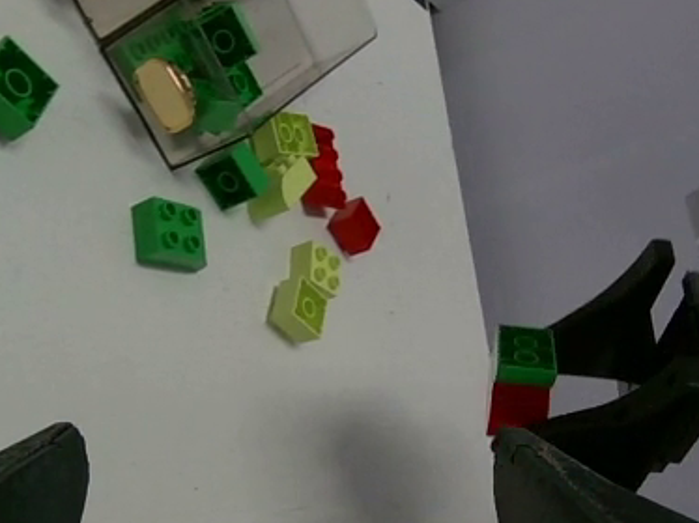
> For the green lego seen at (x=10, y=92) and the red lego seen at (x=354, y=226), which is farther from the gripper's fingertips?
red lego
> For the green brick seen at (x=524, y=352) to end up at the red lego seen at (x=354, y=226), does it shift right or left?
left
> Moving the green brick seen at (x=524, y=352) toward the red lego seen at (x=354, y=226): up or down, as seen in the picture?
up
